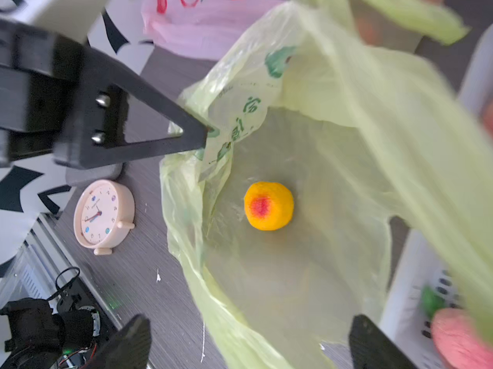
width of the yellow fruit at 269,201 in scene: 6.8 cm
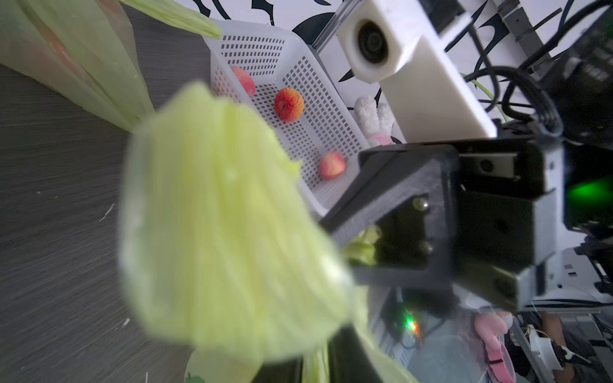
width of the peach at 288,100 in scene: 6.5 cm
